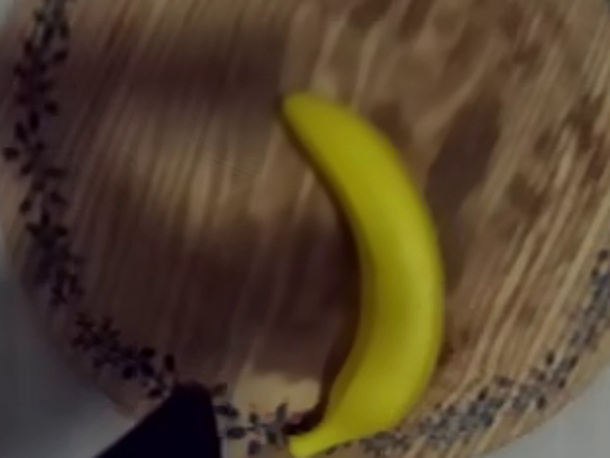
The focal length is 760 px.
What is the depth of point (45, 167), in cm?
33.3
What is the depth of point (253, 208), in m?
0.346
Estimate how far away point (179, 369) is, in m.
0.337
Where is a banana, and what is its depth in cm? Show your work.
Pixel: (379, 387)
Opposite edges: (363, 118), (366, 434)
Size in the image = sqrt((366 - 363)^2 + (434 - 118)^2) = 316 px
True size ≈ 14.3 cm
Depth = focal length * true size / size in the image = 760 * 14.3 / 316 = 34.4 cm
